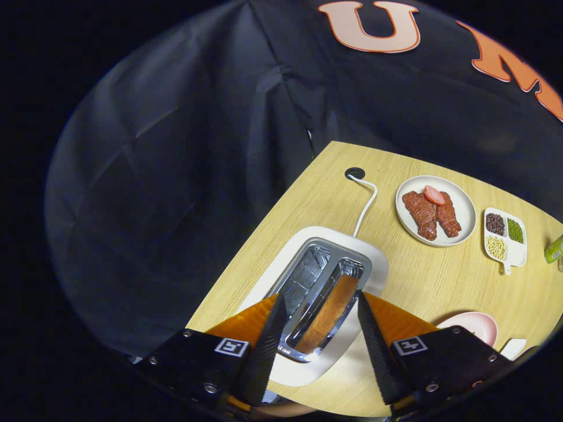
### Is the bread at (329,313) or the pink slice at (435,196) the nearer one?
The bread

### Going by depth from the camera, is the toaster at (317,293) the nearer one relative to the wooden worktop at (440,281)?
Yes

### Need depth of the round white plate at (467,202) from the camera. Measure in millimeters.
298mm

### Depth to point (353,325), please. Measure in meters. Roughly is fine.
0.14m

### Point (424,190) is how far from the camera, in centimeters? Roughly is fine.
35cm

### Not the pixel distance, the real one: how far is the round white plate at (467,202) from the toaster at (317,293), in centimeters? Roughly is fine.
44cm

